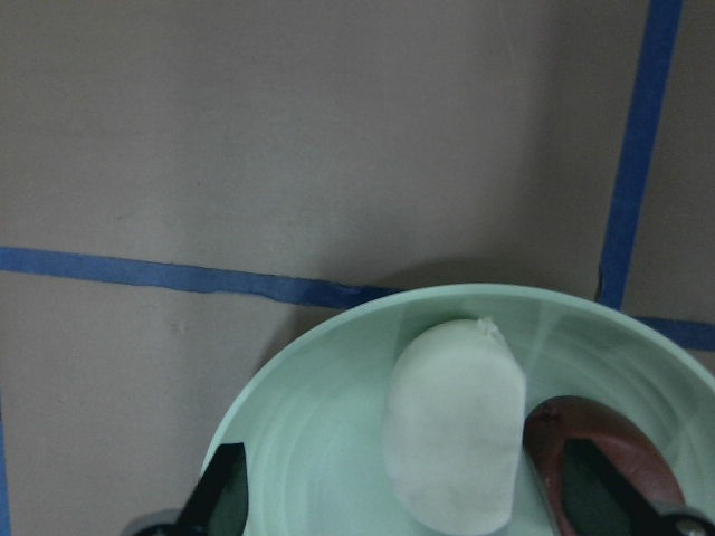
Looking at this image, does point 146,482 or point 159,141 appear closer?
point 159,141

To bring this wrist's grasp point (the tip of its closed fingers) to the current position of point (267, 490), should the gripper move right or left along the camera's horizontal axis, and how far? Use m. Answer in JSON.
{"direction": "left", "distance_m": 0.048}

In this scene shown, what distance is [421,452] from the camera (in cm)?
15.8

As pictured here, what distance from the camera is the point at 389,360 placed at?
0.606ft

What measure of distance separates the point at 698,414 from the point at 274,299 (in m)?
0.150

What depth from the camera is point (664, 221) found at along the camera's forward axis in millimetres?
175

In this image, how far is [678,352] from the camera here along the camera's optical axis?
157 millimetres

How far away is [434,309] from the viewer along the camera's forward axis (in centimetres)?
16.9

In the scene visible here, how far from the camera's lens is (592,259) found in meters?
0.180

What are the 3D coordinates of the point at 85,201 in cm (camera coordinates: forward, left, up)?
(19.2, 10.2, 2.5)

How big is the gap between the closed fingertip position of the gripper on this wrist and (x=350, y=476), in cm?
4.9

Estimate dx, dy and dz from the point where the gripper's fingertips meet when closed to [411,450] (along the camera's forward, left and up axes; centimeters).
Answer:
(-0.1, -0.3, 0.2)

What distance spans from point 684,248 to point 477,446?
3.89 inches

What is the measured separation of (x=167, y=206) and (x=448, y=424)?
0.409ft

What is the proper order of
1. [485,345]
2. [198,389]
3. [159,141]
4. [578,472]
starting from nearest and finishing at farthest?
[578,472]
[485,345]
[159,141]
[198,389]

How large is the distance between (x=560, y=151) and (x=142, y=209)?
0.149 meters

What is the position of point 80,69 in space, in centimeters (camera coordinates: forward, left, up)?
(18.2, 9.8, 7.1)

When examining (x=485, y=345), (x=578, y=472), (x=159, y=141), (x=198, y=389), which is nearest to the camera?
(x=578, y=472)

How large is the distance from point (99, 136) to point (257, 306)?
8.3 centimetres

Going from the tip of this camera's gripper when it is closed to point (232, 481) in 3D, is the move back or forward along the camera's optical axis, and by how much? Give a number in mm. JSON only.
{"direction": "back", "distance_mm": 30}

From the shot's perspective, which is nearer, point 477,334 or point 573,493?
point 573,493

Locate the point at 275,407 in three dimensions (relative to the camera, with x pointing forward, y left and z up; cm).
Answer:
(18.4, 3.0, -4.9)

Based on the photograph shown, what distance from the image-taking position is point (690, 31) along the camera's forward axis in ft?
0.531

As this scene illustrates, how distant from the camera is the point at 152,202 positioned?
19.0 cm

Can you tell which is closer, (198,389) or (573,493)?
(573,493)

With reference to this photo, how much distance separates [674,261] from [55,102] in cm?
22.5

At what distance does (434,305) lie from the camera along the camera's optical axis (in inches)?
6.57
